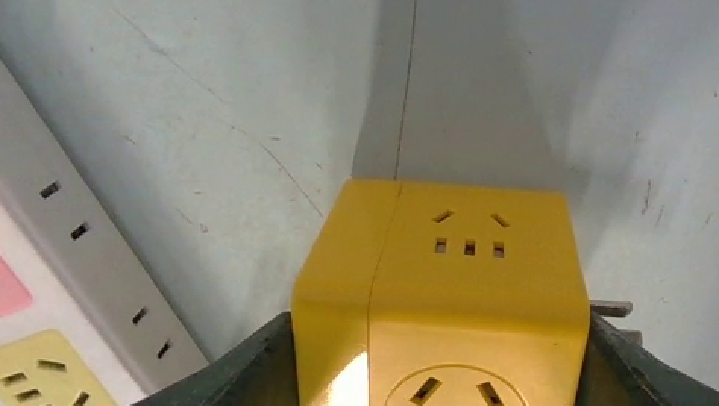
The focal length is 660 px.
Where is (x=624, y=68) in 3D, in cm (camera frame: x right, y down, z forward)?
(6.5, -3.3, 15.5)

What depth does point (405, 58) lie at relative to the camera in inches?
6.50

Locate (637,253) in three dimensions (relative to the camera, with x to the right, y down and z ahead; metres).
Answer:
(0.078, 0.014, 0.174)

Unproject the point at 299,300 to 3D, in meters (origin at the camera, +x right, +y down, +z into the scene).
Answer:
(-0.011, 0.019, 0.129)

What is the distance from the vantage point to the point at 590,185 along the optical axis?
0.554 feet

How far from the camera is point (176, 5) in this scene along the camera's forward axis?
17.1 centimetres

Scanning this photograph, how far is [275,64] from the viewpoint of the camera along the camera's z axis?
0.172 m

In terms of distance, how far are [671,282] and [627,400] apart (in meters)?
0.095

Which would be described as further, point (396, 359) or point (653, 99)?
point (653, 99)

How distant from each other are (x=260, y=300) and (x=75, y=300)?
51mm

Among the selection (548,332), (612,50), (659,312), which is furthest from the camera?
(659,312)

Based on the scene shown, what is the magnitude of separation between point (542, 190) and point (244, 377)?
9.9 centimetres

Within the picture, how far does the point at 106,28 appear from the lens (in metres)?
0.177

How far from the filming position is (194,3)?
0.170 metres

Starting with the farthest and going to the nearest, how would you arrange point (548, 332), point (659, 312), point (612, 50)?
point (659, 312)
point (612, 50)
point (548, 332)

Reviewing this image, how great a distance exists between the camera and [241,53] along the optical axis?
0.566 ft

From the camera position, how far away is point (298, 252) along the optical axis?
0.638ft

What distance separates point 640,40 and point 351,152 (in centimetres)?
7.8

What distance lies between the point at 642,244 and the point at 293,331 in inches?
3.96

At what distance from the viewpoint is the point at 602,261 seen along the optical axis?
0.582 feet

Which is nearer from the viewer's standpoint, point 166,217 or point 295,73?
point 295,73

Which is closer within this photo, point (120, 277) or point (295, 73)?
point (295, 73)

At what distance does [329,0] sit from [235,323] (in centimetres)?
10.3
